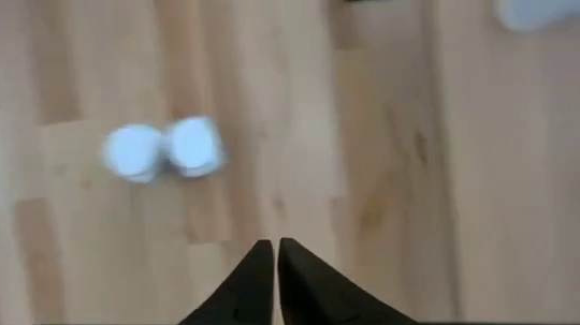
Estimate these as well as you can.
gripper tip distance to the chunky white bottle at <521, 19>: 215 millimeters
